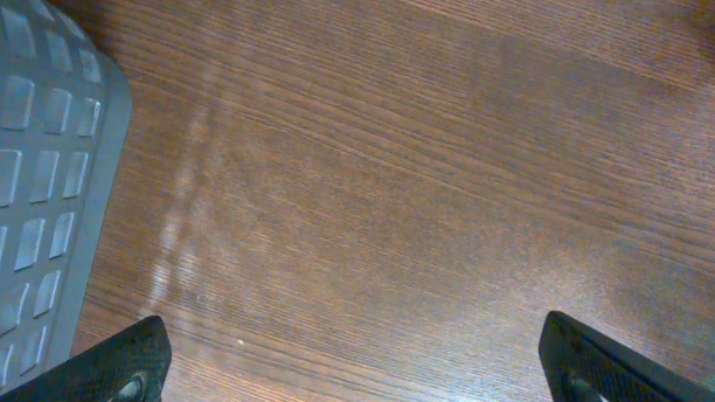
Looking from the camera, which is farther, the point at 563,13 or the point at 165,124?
the point at 165,124

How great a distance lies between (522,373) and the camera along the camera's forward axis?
257 mm

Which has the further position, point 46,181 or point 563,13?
point 563,13

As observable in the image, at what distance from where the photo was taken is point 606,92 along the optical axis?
0.240 m

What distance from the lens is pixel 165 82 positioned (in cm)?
26.1

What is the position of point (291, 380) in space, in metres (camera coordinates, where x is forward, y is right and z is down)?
(0.269, -0.047, 0.128)

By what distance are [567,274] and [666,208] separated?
0.075 m

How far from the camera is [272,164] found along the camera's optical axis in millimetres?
259

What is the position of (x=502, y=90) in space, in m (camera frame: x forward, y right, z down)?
(0.245, 0.094, -0.071)

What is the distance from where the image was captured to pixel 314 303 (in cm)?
26.4

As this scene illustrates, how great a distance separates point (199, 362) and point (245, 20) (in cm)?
24.3

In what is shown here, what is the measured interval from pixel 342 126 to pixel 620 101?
17.9 cm

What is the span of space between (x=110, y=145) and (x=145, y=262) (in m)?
0.085

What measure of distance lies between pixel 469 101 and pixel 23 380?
32.2 centimetres

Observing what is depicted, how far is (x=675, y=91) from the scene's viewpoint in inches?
9.32

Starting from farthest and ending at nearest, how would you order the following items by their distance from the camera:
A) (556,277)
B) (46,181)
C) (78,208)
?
(556,277) → (78,208) → (46,181)

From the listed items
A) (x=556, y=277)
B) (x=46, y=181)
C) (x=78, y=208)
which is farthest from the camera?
(x=556, y=277)

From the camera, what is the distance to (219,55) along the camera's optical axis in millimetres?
257

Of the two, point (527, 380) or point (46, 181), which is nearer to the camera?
point (46, 181)

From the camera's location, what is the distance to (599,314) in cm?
25.0

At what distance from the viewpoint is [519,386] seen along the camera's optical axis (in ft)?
0.844

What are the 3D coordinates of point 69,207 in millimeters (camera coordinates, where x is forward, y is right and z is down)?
(220, -169, 4)

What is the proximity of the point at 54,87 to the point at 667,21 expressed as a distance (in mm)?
349
